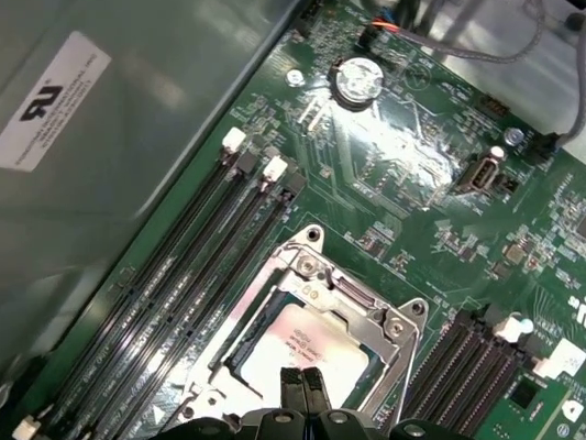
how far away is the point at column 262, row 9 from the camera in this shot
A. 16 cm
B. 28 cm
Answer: A
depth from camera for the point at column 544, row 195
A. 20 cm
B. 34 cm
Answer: A
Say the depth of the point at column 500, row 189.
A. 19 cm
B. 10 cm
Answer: A
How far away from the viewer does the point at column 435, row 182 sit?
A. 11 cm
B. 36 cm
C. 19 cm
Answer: C
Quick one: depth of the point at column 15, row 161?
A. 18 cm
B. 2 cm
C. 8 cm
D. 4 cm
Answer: C
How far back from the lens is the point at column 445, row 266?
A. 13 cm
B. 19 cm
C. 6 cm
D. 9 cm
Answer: B
